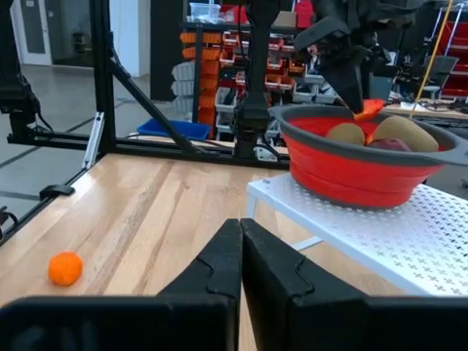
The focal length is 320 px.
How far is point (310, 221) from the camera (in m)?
0.322
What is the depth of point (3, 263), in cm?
42.7
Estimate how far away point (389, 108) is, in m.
2.127
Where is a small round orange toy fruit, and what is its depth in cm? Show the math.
Position in the image: (65, 262)
Edge pixels: (65, 252), (65, 286)
Span in pixels = 286 - 252 = 34 px
True span ≈ 4.3 cm
Distance = focal length × true span / span in pixels = 320 × 4.3 / 34 = 40.5 cm
